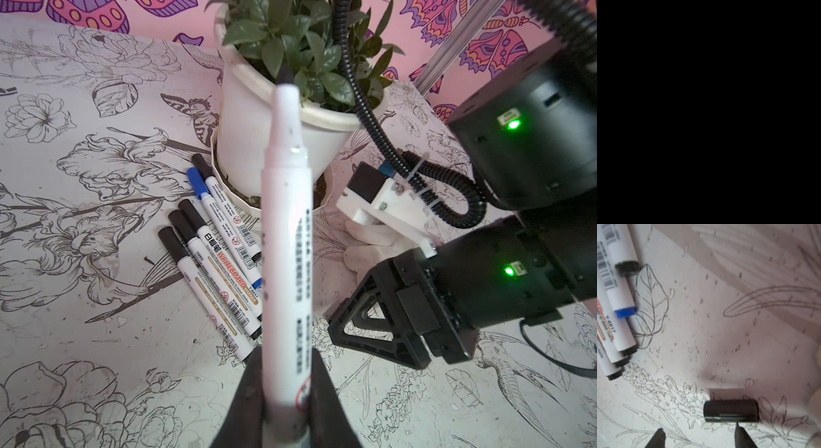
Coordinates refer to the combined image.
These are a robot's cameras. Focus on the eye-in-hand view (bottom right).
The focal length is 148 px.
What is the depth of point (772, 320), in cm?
7.5
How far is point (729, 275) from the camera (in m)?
0.07
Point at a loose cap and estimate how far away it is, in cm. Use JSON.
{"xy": [730, 411], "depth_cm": 9.5}
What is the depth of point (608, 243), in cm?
8.2
